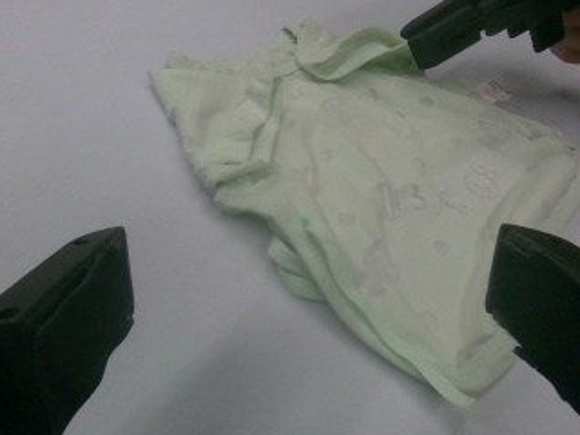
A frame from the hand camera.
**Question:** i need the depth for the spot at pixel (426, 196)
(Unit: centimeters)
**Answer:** About 20.9 centimeters from the camera.

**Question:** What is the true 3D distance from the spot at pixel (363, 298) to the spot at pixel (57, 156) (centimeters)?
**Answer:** It comes to 16.1 centimeters.

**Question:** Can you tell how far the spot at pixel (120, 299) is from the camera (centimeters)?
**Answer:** It's roughly 8.2 centimeters from the lens.

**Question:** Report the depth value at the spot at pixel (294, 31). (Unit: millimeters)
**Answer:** About 316 millimeters from the camera.

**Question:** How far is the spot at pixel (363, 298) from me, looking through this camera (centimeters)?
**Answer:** Close to 16.1 centimeters.

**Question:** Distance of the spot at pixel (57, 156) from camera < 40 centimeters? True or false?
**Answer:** True.

